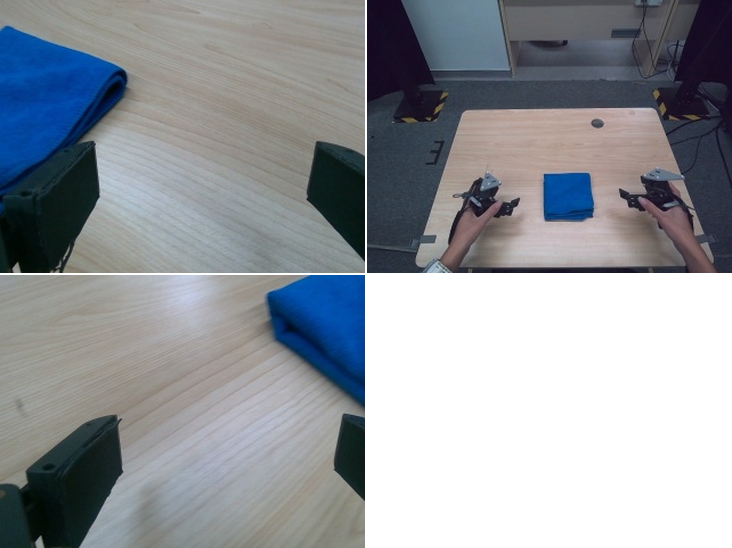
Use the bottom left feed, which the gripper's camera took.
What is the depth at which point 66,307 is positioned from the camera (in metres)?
0.211

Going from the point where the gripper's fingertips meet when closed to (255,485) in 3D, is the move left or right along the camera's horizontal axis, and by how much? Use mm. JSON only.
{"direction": "right", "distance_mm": 22}

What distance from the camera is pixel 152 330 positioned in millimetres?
196

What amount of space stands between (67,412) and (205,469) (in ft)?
0.303

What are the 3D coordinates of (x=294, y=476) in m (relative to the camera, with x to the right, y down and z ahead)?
(0.063, 0.037, 0.135)

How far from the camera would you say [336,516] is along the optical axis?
123 millimetres

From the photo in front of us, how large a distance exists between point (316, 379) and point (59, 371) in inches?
7.06

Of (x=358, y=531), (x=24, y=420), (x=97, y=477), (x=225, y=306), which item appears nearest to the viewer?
(x=97, y=477)

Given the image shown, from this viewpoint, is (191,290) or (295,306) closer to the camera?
(295,306)

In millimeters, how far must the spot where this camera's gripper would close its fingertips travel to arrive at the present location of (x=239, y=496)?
44

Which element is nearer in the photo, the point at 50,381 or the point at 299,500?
the point at 299,500

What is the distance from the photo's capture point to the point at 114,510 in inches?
5.07

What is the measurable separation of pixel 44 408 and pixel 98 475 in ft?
0.341

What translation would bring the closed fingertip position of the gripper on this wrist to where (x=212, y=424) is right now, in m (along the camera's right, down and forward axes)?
(0.001, 0.001, 0.040)

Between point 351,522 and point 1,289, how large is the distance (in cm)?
30.9

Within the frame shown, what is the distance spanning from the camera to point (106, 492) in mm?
84

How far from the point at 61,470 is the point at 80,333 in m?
0.159

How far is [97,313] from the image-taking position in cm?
20.6

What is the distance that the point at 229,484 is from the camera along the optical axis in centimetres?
13.4

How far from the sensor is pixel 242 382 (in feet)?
0.552

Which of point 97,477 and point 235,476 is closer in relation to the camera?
point 97,477

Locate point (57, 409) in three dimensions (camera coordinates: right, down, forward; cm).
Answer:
(-7.8, -0.1, 16.1)

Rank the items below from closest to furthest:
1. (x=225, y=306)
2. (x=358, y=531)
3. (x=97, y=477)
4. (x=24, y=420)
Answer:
(x=97, y=477)
(x=358, y=531)
(x=24, y=420)
(x=225, y=306)

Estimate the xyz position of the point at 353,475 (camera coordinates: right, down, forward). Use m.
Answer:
(0.060, 0.023, 0.082)

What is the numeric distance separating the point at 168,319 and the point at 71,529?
0.172m

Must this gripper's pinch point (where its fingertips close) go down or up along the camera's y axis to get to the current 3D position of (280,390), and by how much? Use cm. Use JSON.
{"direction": "up", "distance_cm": 2.2}

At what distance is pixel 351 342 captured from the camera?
0.158 meters
